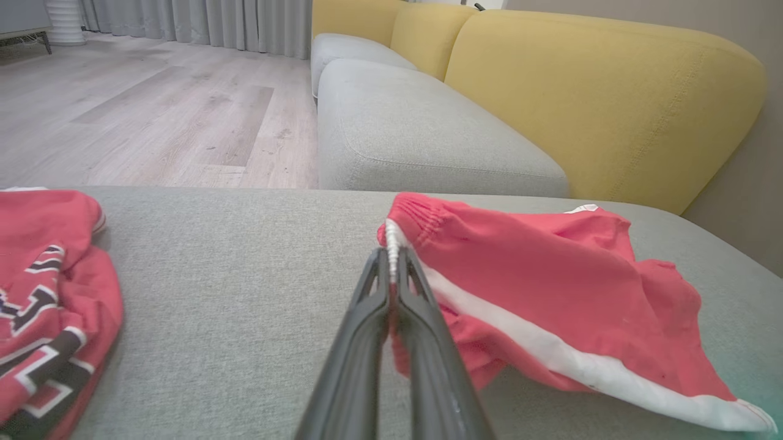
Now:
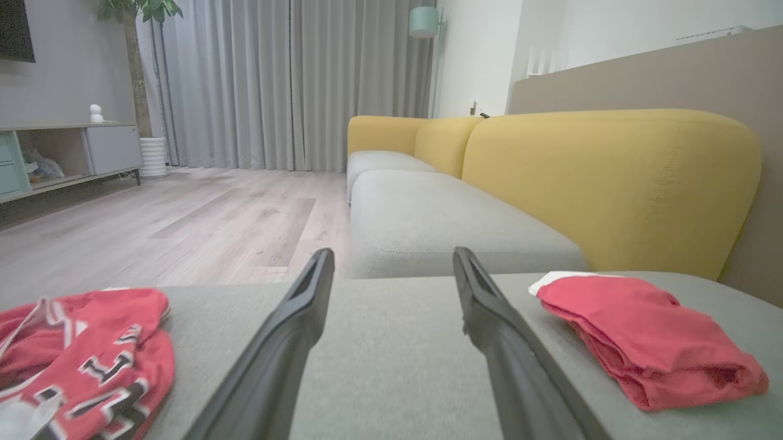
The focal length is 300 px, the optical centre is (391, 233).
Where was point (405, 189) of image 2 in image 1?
[386, 86]
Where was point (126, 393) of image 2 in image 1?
[53, 351]
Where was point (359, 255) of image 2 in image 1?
[336, 160]
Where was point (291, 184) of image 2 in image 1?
[243, 68]
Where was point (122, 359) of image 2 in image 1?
[42, 296]
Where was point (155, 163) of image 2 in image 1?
[67, 25]
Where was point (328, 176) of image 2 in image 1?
[287, 62]
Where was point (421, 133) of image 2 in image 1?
[400, 19]
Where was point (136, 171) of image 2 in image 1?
[43, 34]
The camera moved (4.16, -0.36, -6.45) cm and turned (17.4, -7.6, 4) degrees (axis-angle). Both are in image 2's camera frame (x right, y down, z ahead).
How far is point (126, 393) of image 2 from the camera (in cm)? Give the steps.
Same point in image 1: (53, 351)
Lens distortion: too large to triangulate
Depth by eye ~ 18.6 cm
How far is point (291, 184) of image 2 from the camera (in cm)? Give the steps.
Same point in image 1: (243, 68)
Lens distortion: small
With the camera's turn undone = (243, 68) rotated by (-17.4, 7.6, -4) degrees = (295, 185)
Parallax in x = 295 - 291 = 4 px, too small to triangulate
Depth by eye ~ 278.4 cm
